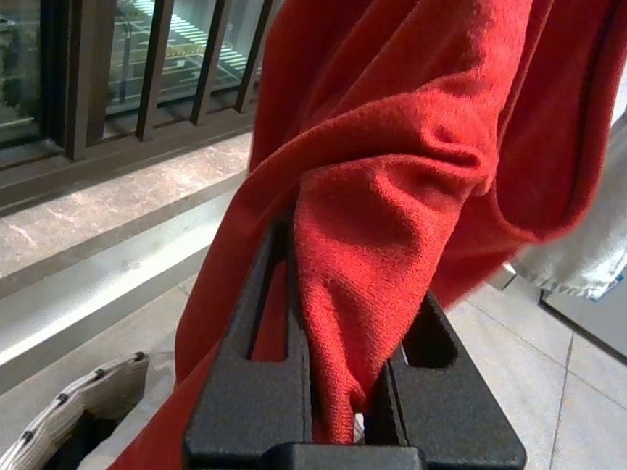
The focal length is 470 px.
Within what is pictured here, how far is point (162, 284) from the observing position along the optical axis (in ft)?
3.079

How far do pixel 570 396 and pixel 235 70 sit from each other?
1139mm

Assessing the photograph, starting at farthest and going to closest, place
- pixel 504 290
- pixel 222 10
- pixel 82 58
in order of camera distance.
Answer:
pixel 504 290 → pixel 222 10 → pixel 82 58

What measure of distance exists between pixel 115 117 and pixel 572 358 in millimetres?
1324

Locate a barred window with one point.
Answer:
(68, 65)

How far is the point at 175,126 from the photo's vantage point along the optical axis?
2.712 feet

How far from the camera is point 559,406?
3.907ft

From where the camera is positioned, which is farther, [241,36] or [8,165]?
[241,36]

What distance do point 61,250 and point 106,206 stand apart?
4.48 inches

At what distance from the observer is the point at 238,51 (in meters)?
0.890

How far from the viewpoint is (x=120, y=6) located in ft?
2.111

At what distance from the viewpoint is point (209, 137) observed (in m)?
0.890

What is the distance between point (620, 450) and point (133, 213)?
48.83 inches

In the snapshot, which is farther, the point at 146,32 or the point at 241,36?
the point at 241,36

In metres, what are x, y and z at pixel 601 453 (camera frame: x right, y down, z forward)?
(0.672, 0.513, 1.128)

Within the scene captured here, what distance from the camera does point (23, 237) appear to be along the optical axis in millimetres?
605

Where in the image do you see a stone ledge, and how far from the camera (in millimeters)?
(24, 232), 610 millimeters

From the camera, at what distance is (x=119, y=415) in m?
0.476

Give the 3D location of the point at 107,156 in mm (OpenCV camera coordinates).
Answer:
(-316, -121, 706)
